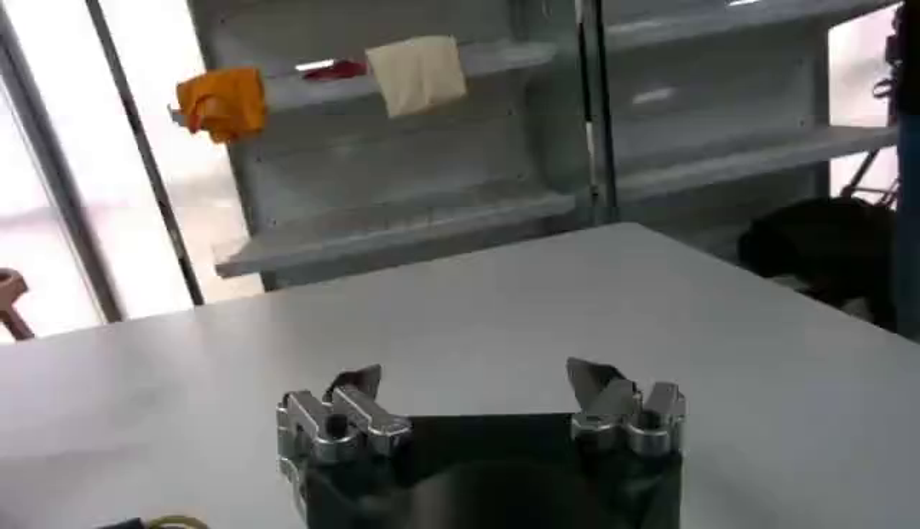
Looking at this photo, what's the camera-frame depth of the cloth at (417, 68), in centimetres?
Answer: Approx. 109.3 centimetres
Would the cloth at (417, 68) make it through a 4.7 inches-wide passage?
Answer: Nope
